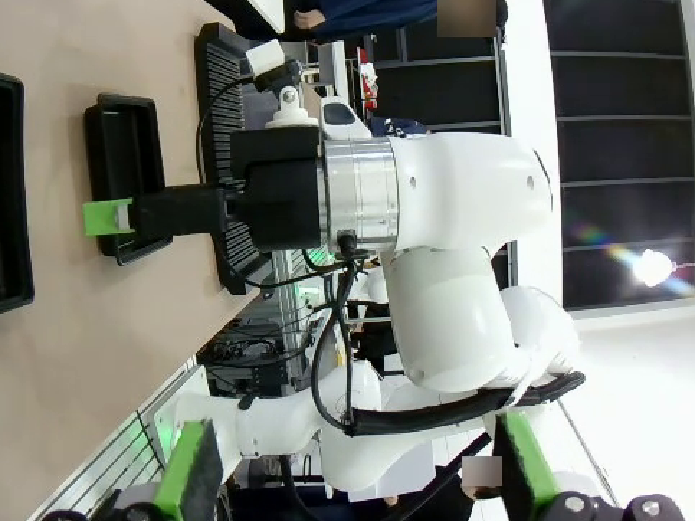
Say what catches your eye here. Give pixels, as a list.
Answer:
- rack [222,156]

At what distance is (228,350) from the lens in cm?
234.3

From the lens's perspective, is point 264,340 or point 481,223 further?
point 264,340

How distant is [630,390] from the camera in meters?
3.91

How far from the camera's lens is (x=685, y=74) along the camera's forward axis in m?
4.60

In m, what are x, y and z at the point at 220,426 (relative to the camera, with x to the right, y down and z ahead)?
(-0.239, 0.311, 0.925)

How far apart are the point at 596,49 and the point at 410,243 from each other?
5.51 meters

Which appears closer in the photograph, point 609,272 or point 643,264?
point 643,264

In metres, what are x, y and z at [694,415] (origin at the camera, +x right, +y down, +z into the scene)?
(2.744, 1.227, 3.354)

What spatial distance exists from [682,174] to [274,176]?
19.403 feet

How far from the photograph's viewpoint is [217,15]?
91.8cm

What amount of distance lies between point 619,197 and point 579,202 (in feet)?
1.56

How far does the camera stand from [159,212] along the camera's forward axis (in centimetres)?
34.3

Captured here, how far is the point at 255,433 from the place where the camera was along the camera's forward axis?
0.93 m

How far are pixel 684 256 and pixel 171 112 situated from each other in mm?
5923

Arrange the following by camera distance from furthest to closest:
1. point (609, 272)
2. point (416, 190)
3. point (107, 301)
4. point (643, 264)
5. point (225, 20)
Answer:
point (609, 272)
point (643, 264)
point (225, 20)
point (107, 301)
point (416, 190)

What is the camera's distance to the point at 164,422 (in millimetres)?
892

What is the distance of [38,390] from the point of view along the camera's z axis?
0.41m
